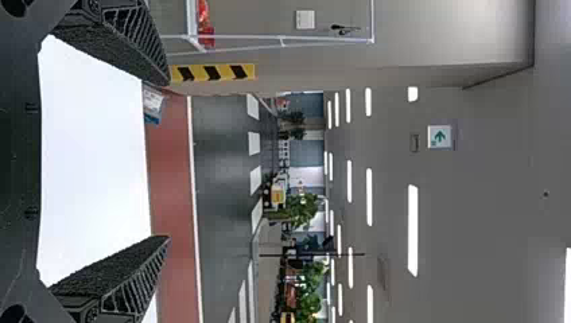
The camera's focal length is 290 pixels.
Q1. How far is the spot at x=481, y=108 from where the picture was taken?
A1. It's about 252.6 centimeters away.

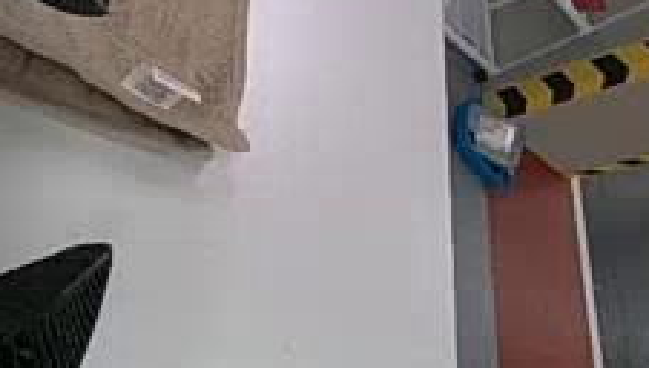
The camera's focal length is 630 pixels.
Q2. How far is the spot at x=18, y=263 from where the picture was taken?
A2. It's about 24.4 centimeters away.

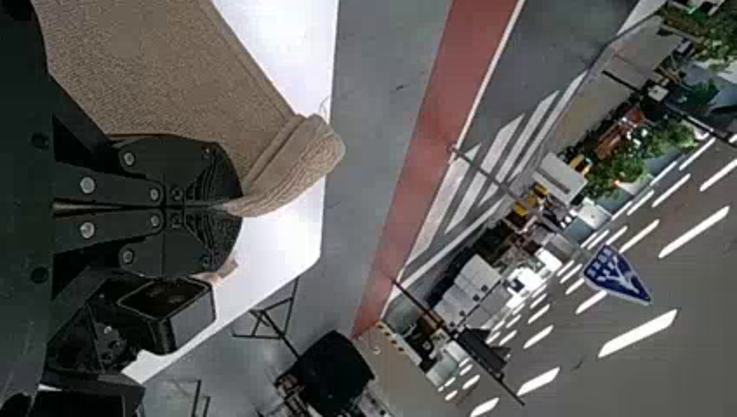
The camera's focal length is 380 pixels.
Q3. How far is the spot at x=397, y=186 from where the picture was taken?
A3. It's about 342.4 centimeters away.

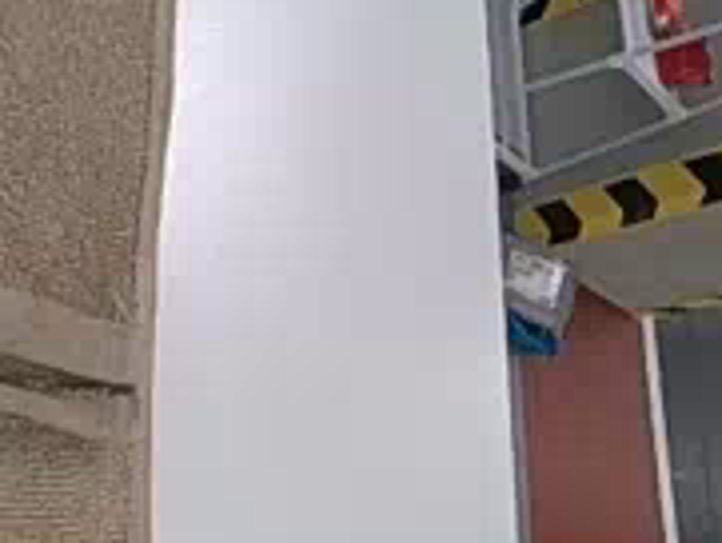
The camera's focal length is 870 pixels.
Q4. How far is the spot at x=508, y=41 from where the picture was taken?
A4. It's about 239.1 centimeters away.

